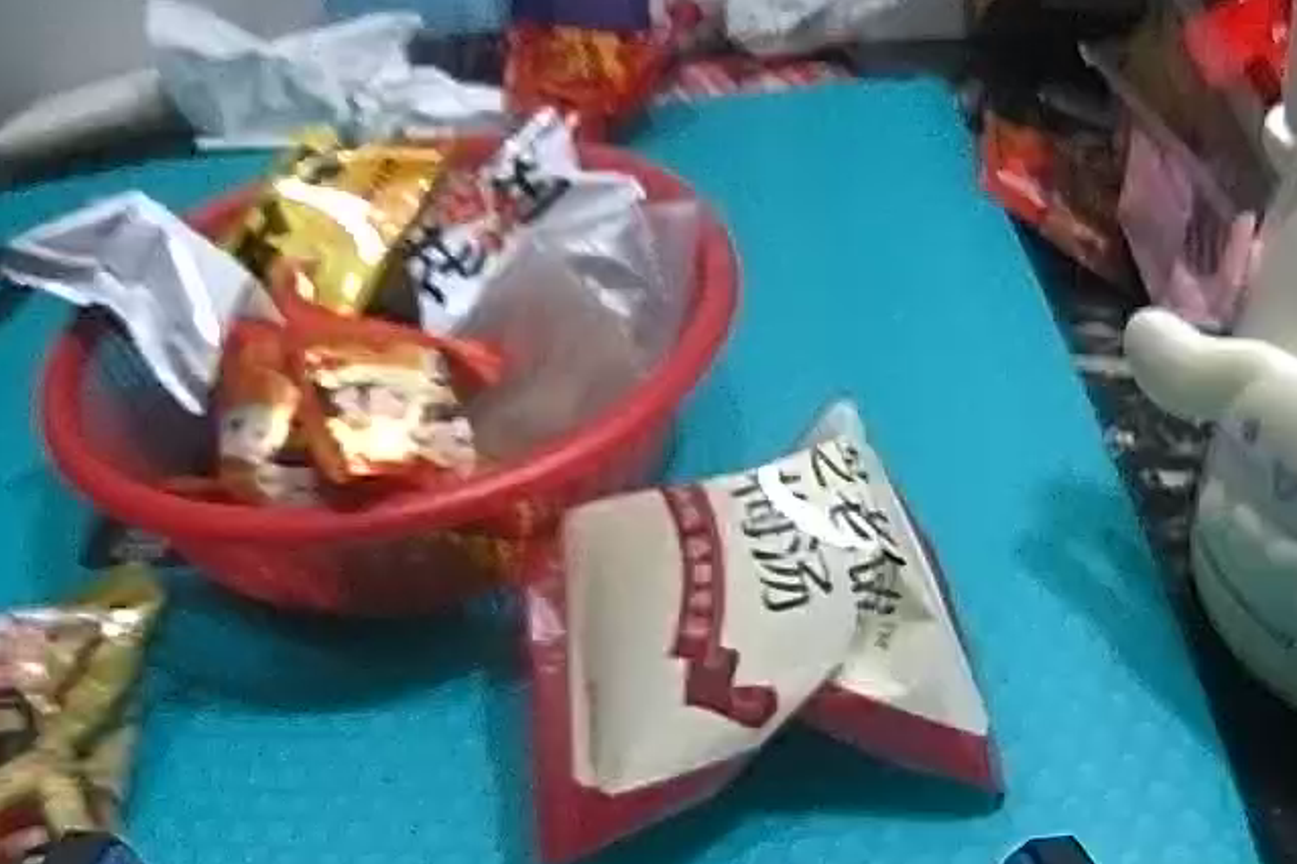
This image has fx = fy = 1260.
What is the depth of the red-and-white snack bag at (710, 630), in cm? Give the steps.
True size ~ 8.1 cm
Opposite edges: (529, 660), (946, 591)
Size in pixels = sqrt((946 - 529)**2 + (660 - 591)**2) = 423 px
Depth = focal length * true size / size in pixels = 1260 * 8.1 / 423 = 24.1 cm
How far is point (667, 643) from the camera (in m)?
0.223
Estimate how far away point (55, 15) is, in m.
0.575
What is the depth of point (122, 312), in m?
0.301
